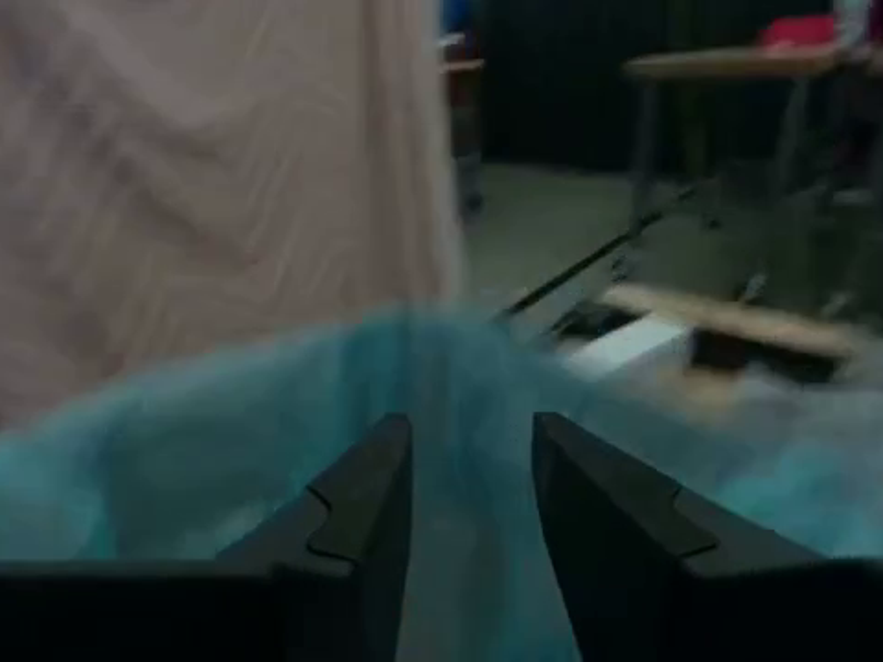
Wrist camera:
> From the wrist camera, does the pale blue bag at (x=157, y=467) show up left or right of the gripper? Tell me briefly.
Easy: left.
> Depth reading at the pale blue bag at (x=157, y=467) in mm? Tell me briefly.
Estimated at 204 millimeters.
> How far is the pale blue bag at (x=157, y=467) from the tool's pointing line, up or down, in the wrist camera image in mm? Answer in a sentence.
Go 57 millimeters down.
